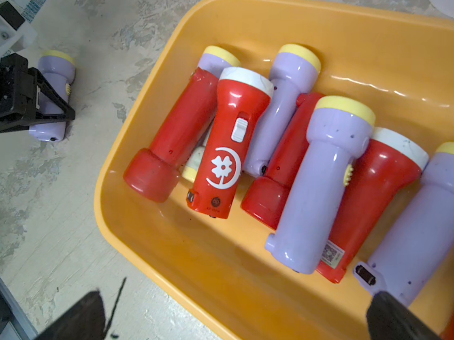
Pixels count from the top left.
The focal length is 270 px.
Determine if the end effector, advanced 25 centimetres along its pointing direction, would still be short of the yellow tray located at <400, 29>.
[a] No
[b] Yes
[a] No
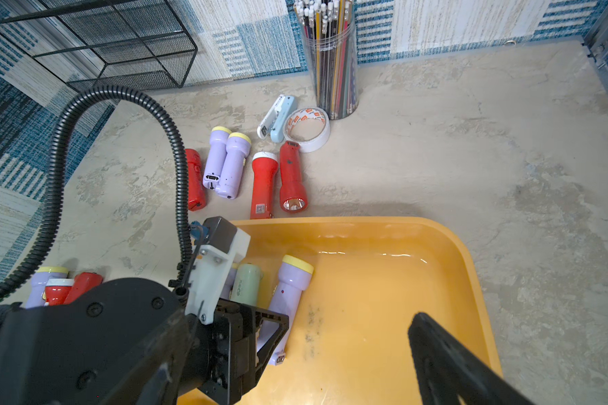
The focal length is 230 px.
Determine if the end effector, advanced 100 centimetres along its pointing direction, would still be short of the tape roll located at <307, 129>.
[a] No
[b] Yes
[a] No
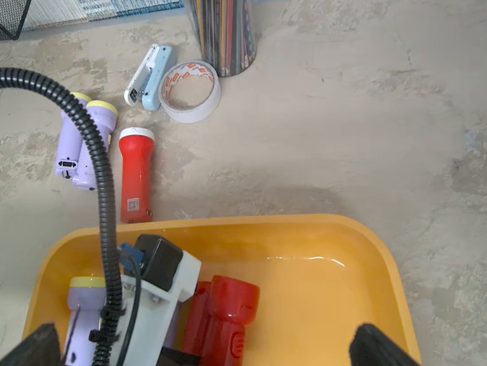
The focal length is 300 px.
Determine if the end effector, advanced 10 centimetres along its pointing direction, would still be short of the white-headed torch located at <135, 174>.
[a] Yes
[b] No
[a] Yes
